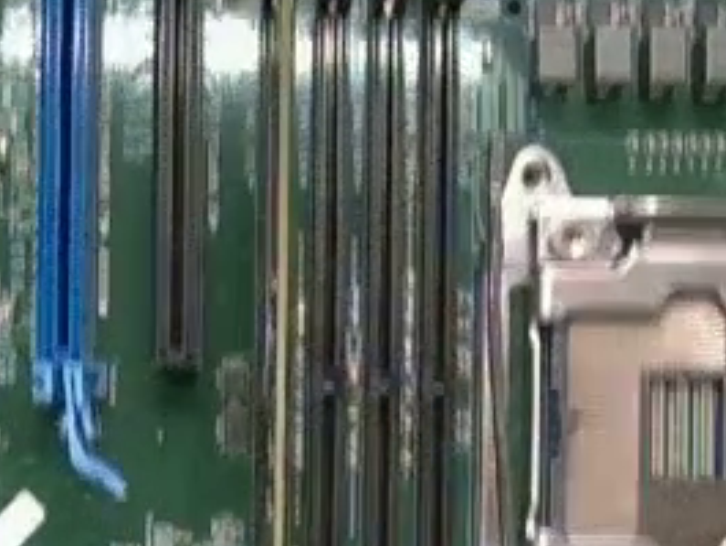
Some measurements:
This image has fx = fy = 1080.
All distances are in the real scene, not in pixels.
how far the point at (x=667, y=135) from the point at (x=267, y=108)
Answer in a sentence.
The direct distance between the point at (x=667, y=135) and the point at (x=267, y=108) works out to 7.6 cm.
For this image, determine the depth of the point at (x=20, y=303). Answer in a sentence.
From where the picture was taken, the point at (x=20, y=303) is about 19.9 cm away.
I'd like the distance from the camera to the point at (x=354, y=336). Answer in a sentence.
Seen from the camera, the point at (x=354, y=336) lies at a depth of 20.3 cm.
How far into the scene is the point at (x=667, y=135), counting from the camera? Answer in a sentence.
In camera coordinates, the point at (x=667, y=135) has a depth of 21.4 cm.
